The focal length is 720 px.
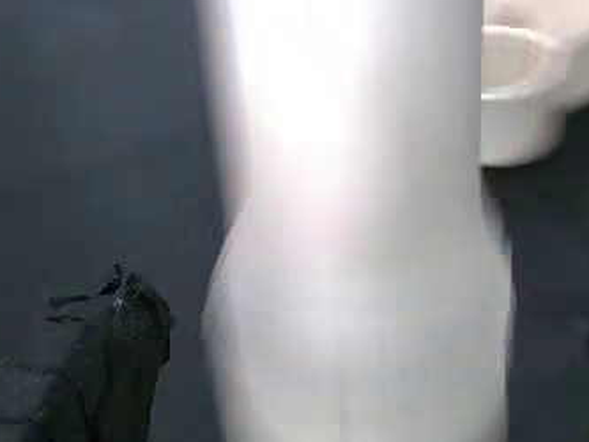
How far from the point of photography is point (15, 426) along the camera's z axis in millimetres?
66

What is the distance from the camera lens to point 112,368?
82 millimetres

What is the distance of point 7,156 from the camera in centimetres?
36.0

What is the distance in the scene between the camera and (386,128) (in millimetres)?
105

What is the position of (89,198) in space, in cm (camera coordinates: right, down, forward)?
(-8.9, -1.0, 31.9)

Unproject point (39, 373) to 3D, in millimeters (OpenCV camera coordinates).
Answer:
(-25, 15, 73)

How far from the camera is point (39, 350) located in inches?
3.05

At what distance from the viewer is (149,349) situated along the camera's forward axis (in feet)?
0.314

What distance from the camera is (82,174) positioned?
1.096 feet

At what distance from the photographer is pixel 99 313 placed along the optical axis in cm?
8.8

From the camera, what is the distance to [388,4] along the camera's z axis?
99 mm

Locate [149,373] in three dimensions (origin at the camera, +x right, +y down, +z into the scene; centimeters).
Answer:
(-1.9, 2.0, 9.6)
